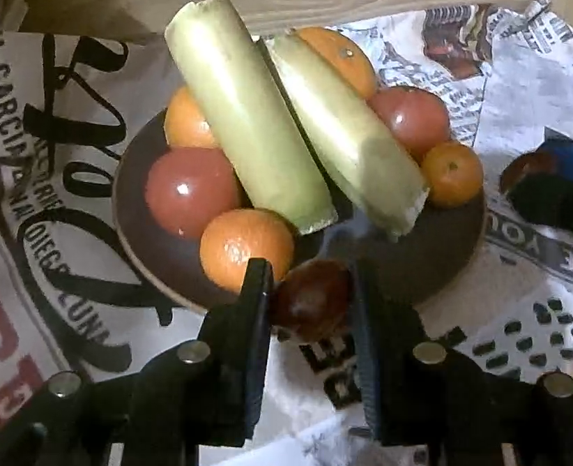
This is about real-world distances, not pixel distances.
The direct distance between the spot at pixel x=178, y=314 and the spot at pixel x=239, y=278 works out to 44 millimetres.
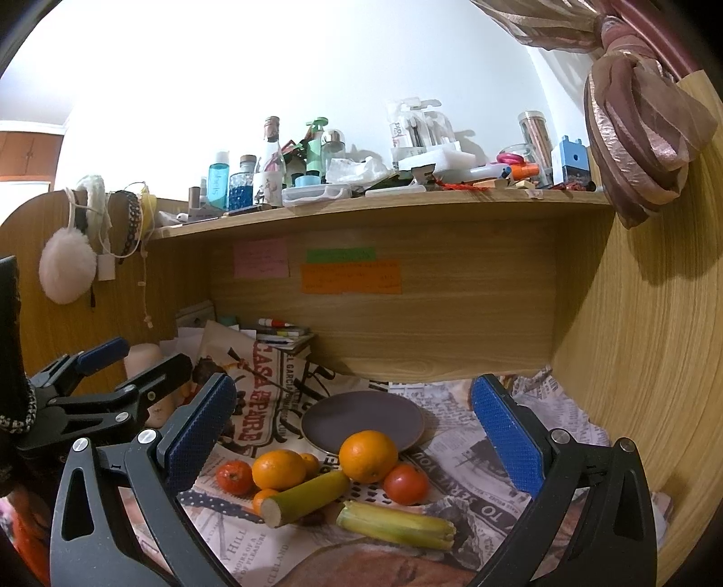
The direct distance between the spot at pixel x=444, y=86 and the spot at pixel x=194, y=302 works out to 744 millimetres.
